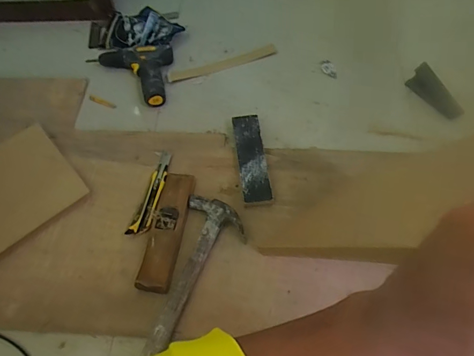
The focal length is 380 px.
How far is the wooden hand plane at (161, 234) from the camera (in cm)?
71.6
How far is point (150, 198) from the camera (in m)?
0.761
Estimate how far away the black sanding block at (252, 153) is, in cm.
80.0
